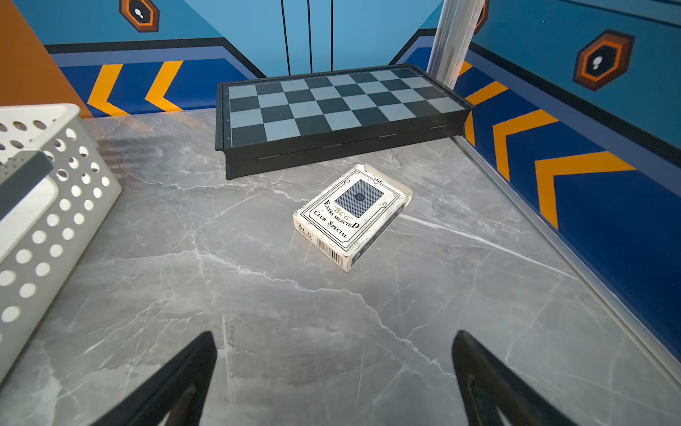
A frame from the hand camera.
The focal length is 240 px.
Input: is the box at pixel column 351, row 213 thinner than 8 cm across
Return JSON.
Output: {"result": true}
